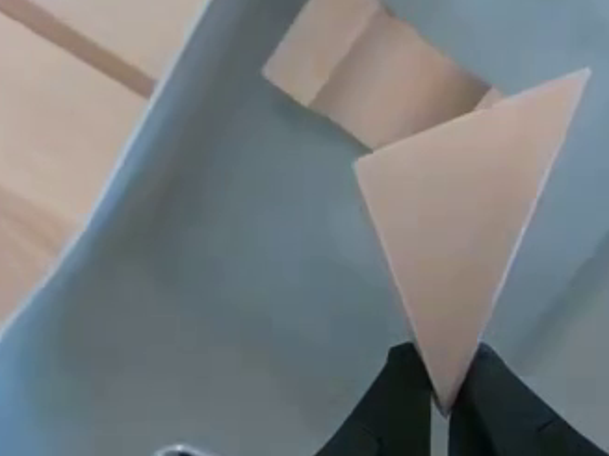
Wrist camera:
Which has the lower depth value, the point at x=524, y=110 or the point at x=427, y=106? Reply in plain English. The point at x=524, y=110 is closest.
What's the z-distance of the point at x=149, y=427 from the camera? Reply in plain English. It's about 20.7 cm away.
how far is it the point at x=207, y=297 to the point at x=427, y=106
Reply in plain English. Roughly 9.1 cm in a straight line.
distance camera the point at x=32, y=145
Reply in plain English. Roughly 18.3 cm.
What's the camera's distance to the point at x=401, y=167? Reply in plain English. I'd say 9.7 cm.
